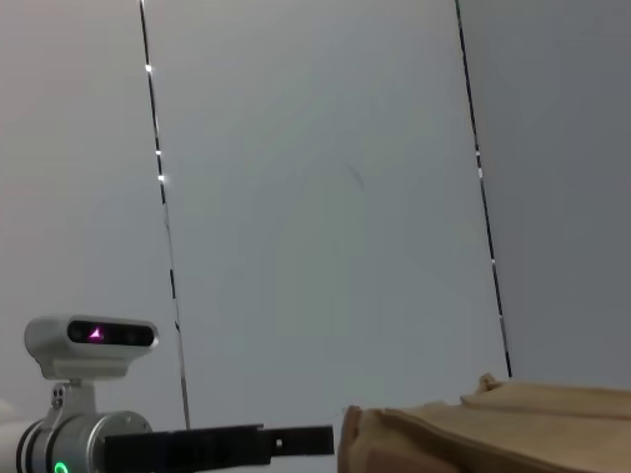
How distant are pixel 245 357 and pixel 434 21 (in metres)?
0.49

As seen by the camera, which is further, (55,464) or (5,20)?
(5,20)

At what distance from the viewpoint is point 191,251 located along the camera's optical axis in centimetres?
87.7

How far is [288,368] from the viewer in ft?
2.92

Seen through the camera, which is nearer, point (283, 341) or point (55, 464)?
point (55, 464)

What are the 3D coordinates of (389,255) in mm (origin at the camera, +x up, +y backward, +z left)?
(-23, -934, -91)

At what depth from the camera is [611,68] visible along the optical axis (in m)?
0.74

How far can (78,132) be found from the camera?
85.8cm

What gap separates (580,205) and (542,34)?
197 mm

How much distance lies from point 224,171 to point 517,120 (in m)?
0.35

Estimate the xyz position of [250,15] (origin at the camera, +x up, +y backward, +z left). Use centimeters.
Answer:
(26.7, -92.0, 7.8)

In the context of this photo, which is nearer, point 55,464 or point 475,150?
point 55,464

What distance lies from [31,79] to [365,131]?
389 mm

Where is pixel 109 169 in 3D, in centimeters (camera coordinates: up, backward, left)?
(7.6, -86.3, 23.3)

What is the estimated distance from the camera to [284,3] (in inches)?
36.68

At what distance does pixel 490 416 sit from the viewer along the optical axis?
1.088 ft

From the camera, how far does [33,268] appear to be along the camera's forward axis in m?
0.83

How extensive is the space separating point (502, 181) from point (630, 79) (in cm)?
23.7

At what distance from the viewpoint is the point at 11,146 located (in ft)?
2.75

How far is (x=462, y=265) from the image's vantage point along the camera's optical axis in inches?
37.64

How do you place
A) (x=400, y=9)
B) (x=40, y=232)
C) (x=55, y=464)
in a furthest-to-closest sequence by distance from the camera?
1. (x=400, y=9)
2. (x=40, y=232)
3. (x=55, y=464)

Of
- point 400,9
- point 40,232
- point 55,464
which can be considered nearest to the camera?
point 55,464

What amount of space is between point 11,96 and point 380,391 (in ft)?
1.77
